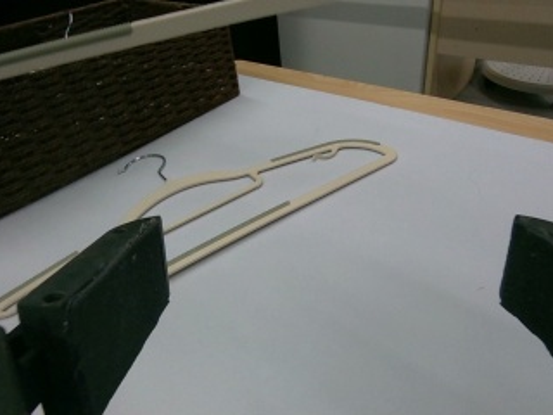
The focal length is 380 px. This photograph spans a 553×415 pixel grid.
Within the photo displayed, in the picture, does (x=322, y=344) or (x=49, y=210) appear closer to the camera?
(x=322, y=344)

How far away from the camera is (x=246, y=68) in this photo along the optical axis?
2.252 feet

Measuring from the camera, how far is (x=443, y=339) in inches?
8.84

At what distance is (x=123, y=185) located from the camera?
1.358ft

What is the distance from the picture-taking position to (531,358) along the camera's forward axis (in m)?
0.207

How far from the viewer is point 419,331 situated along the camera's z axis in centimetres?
23.2

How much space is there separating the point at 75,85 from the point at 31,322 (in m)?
0.401

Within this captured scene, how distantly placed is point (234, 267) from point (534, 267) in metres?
0.238

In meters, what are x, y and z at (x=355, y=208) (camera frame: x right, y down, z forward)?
(0.070, 0.001, 0.331)

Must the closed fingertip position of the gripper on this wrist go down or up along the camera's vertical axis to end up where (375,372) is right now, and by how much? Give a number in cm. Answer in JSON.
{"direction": "down", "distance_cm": 9.0}

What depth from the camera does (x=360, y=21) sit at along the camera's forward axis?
1.460 metres

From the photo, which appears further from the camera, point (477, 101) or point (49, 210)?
point (477, 101)

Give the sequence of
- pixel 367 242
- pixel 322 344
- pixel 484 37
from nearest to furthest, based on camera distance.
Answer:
pixel 322 344
pixel 367 242
pixel 484 37

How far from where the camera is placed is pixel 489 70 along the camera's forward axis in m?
1.668

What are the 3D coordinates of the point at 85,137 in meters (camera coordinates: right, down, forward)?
(-0.206, -0.076, 0.419)

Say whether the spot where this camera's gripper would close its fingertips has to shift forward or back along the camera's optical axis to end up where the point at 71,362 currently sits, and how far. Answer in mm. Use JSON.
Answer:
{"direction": "back", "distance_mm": 50}

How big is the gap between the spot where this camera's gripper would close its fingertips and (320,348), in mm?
147

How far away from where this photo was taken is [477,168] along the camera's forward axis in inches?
13.77

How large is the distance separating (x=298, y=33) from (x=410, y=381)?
1.661 meters

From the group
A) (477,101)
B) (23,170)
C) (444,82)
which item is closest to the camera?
(23,170)

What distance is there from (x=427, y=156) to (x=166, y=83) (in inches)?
12.54

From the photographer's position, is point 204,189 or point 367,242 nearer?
point 367,242

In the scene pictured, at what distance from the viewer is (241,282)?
0.284m

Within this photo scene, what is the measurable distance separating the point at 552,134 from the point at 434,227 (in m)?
0.238

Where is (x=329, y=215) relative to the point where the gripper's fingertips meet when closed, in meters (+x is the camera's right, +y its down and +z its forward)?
(0.031, 0.000, 0.217)

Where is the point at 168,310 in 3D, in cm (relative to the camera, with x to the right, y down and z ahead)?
(-7.7, 7.4, 27.4)

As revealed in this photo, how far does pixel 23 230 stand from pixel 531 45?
1.467m
